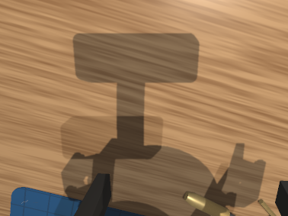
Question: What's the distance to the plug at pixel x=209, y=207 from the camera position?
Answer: It's about 0.19 meters away.

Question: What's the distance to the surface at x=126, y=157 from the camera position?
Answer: It's about 0.19 meters away.

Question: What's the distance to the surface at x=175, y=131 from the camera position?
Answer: It's about 0.17 meters away.

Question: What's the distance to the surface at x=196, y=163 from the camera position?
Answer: It's about 0.19 meters away.

